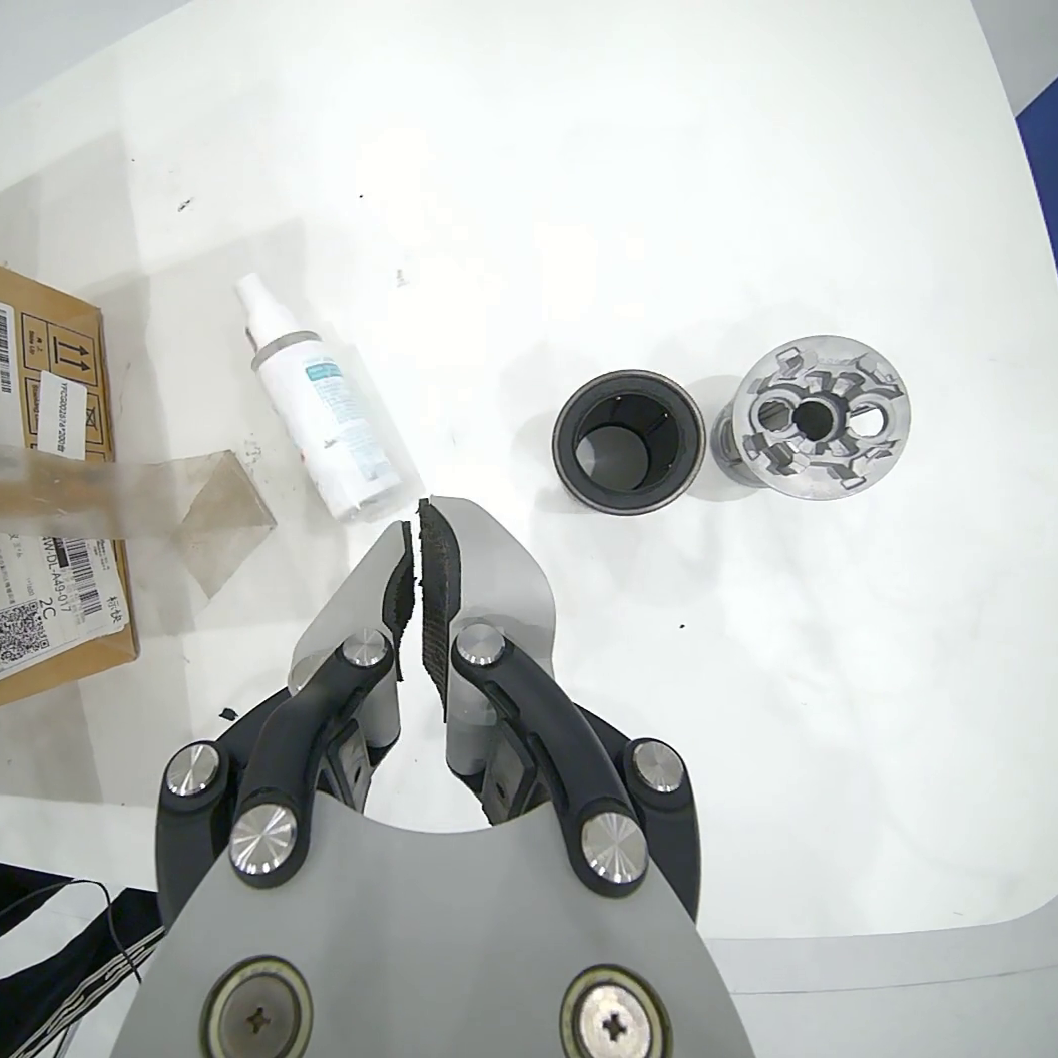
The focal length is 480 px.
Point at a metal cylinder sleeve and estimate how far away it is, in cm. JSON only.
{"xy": [816, 420], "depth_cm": 16.7}
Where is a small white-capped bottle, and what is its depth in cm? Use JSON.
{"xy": [344, 457], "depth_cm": 25.5}
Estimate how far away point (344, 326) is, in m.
0.267
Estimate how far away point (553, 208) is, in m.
0.238
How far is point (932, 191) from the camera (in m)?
0.196
